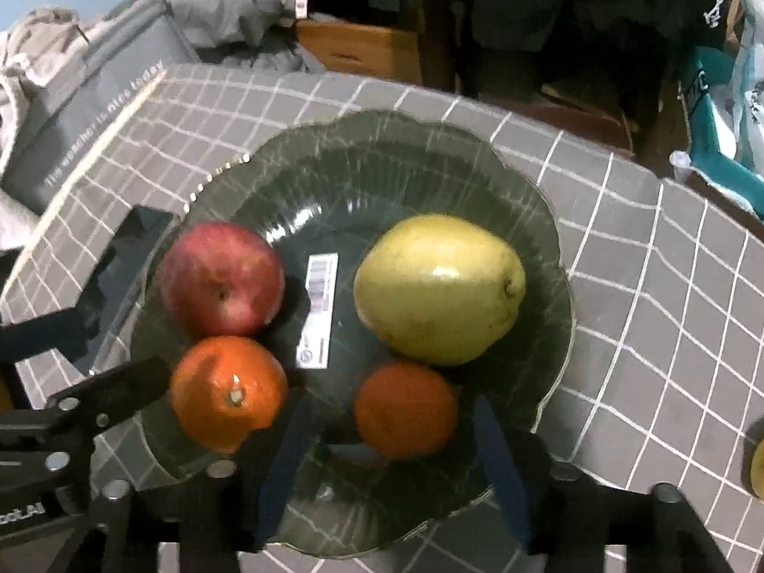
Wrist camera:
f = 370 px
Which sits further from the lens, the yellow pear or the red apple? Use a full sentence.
Comparing the yellow pear and the red apple, the more distant object is the red apple.
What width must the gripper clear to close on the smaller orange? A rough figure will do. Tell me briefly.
For the smaller orange, the width is 2 inches.
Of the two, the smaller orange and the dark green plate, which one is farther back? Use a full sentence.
Depth comparison of the smaller orange and the dark green plate: the farther is the dark green plate.
